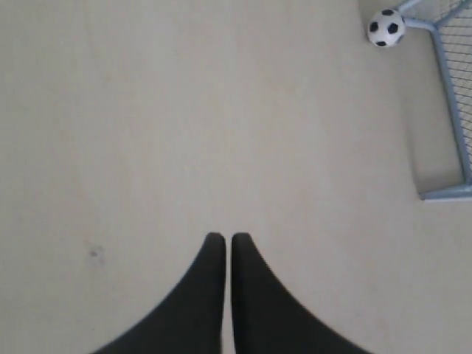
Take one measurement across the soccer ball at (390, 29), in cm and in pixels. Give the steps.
Real span ≈ 3.8 cm
Edge pixels: (372, 19), (402, 37)
Span in the image = √((402 − 372)² + (37 − 19)²) = 35 px
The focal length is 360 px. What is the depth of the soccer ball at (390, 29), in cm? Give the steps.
Distance from the camera = focal length × real span ÷ span in the image = 360 × 3.8 ÷ 35 = 39.1 cm
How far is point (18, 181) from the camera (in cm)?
22.6
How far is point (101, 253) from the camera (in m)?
0.239
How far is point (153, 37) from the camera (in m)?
0.281
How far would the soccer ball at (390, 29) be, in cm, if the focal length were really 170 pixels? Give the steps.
Distance from the camera = focal length × real span ÷ span in the image = 170 × 3.8 ÷ 35 = 18.5 cm
